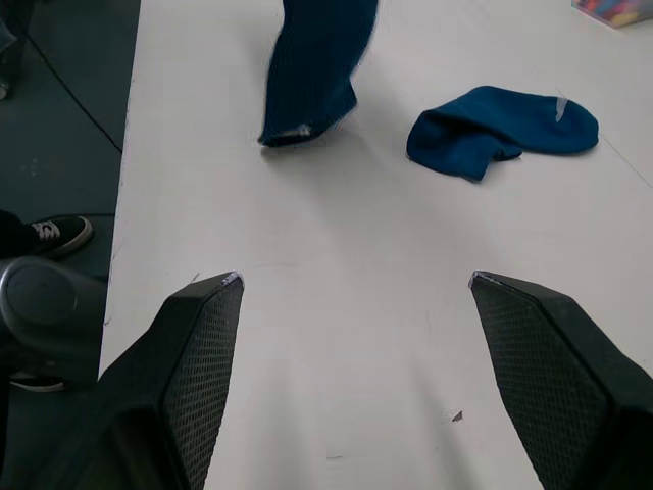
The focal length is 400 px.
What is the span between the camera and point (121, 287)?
8.32 inches

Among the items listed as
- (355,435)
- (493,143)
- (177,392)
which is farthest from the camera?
(493,143)

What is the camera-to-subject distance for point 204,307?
7.5 centimetres

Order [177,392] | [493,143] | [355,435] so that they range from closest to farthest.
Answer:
[177,392] → [355,435] → [493,143]

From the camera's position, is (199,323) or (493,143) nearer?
(199,323)

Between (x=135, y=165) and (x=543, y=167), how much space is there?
29.9 centimetres

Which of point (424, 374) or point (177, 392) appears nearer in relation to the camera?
point (177, 392)

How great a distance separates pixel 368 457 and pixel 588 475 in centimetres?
12.8

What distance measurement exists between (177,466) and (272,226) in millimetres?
191

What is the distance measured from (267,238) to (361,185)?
0.263 feet

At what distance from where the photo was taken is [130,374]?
0.060 m

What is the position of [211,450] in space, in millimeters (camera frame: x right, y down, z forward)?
(-23, 40, 77)

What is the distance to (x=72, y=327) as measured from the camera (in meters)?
0.355

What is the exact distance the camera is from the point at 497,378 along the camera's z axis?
92 mm

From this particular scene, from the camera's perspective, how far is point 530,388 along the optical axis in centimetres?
7.6

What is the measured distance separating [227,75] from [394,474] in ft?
1.042

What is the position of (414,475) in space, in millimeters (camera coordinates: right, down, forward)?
(37, 99, 168)

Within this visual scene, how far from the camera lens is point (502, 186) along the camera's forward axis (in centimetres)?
28.8

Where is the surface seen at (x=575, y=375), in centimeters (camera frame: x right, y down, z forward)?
(4.0, 2.1, 6.3)

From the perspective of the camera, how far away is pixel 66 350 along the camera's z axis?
355 mm

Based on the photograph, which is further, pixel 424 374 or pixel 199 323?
pixel 424 374

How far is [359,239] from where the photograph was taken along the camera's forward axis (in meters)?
0.247

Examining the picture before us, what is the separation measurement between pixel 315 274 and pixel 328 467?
9.7 cm
